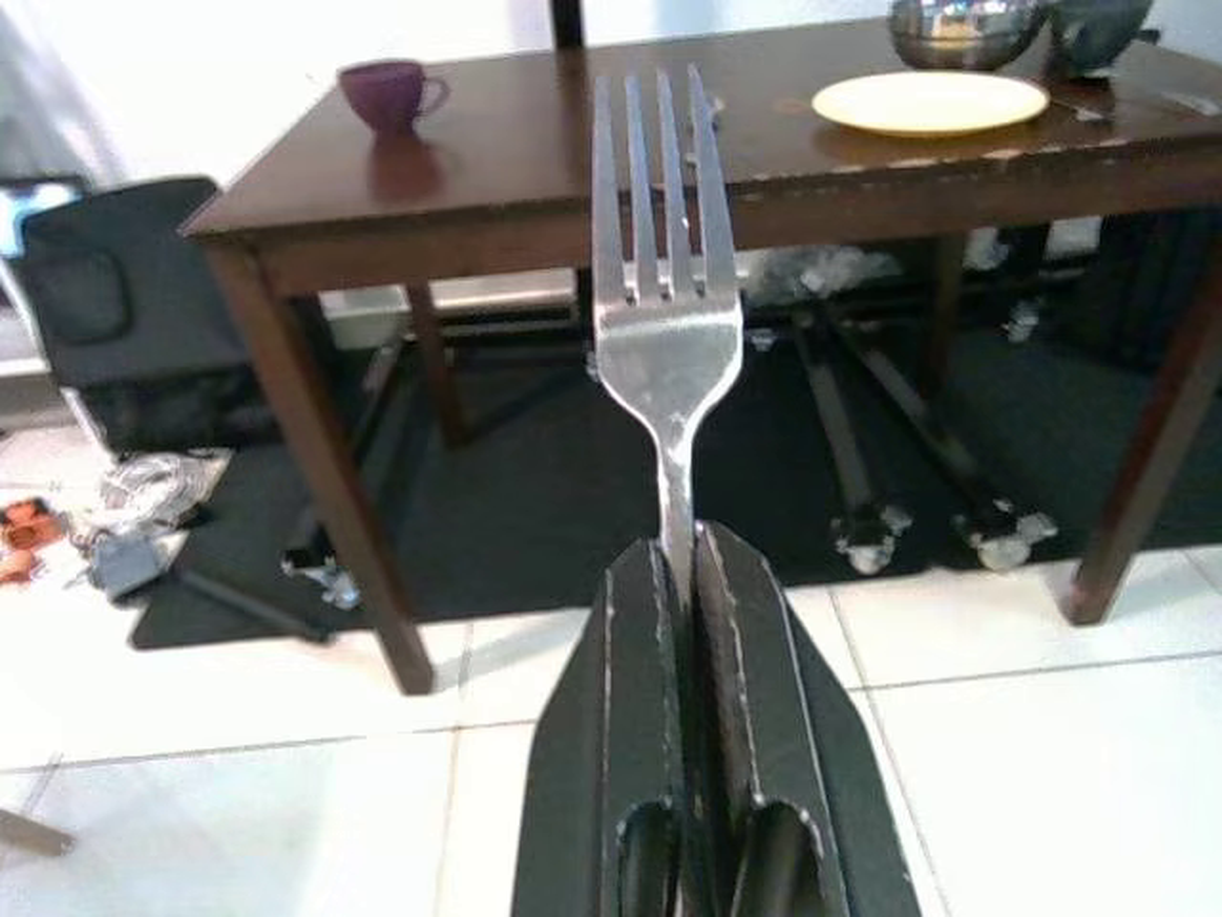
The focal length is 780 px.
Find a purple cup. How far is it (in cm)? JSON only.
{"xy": [384, 90], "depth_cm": 78.2}
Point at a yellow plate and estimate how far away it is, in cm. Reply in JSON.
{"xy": [919, 104], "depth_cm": 71.3}
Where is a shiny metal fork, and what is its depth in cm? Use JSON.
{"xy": [669, 339], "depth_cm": 12.1}
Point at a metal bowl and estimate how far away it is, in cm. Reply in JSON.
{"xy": [936, 33], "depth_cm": 78.0}
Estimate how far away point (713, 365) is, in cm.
11.8
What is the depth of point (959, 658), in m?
0.970
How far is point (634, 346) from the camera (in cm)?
12.2
